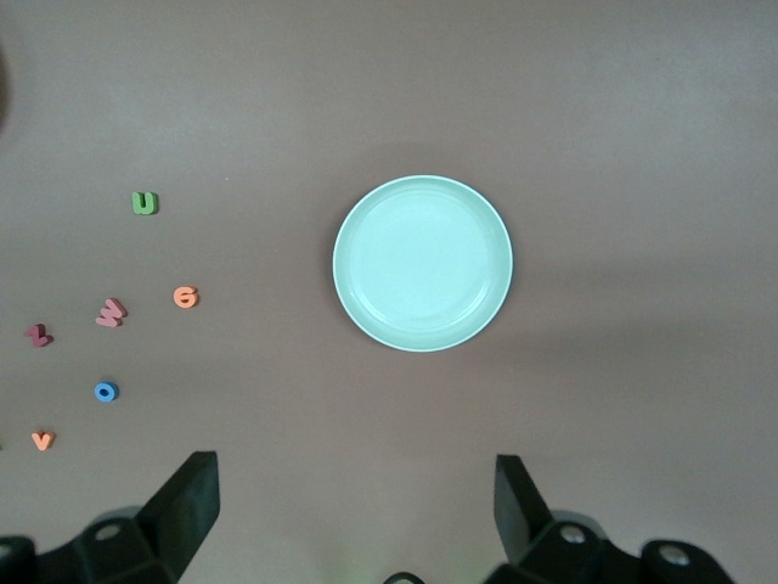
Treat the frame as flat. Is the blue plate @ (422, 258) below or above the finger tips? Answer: In the frame, the blue plate @ (422, 258) is above the finger tips.
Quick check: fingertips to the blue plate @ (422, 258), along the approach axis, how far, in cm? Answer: Close to 38.3 cm.
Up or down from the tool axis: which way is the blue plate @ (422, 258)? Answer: The gripper should go up.
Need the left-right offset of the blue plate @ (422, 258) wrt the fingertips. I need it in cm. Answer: That's 4.9 cm right.
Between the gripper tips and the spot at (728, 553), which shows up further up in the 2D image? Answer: The gripper tips are further up in the 2D image.
